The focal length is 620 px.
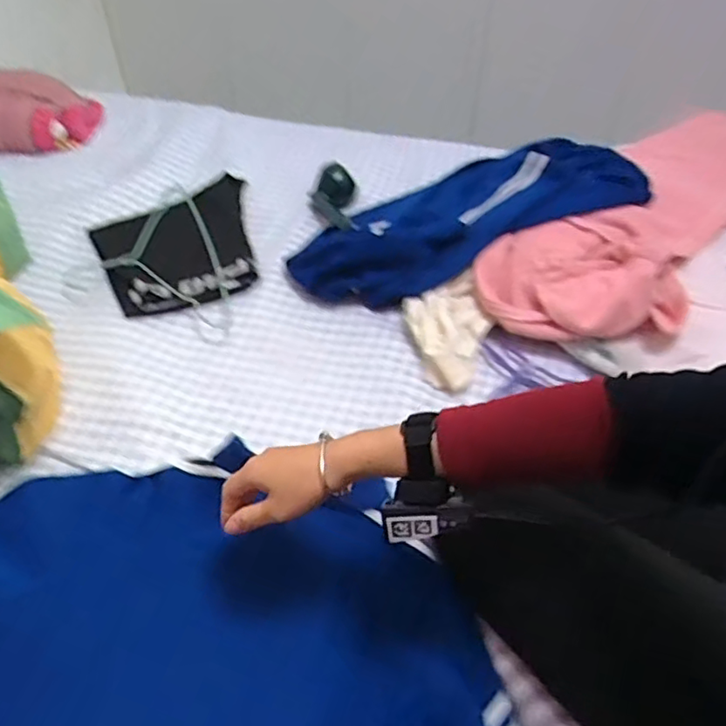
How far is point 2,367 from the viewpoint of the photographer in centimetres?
60.8

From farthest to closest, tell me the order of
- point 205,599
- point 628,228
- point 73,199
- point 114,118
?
point 114,118 > point 73,199 > point 628,228 > point 205,599

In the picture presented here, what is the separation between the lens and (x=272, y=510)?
507 millimetres

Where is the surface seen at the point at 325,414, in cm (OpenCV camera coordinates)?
(-4.7, 6.5, 78.2)

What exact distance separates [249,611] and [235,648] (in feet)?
0.115

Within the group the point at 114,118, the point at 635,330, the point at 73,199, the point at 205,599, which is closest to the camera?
the point at 205,599

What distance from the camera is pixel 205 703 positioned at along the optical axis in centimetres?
55.1

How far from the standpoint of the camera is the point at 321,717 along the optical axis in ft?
1.801

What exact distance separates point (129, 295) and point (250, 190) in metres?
0.318

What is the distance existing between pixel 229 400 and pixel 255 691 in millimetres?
351

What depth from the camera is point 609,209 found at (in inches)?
34.83

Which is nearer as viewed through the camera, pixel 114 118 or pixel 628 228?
pixel 628 228

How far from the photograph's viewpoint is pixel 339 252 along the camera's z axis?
0.899 metres

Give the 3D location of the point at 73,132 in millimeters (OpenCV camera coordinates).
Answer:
(-543, -433, 1168)

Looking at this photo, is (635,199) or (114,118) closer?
(635,199)

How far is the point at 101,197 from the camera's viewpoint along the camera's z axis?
1062 mm

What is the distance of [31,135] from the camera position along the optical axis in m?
1.124

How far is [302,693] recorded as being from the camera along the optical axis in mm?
559

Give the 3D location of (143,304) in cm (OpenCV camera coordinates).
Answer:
(-30.8, -8.3, 87.2)

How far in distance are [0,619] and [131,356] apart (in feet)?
1.204

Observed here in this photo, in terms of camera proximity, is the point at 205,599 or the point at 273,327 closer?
the point at 205,599

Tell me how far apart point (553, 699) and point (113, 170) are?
1.055 m

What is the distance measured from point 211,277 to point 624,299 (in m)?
0.571
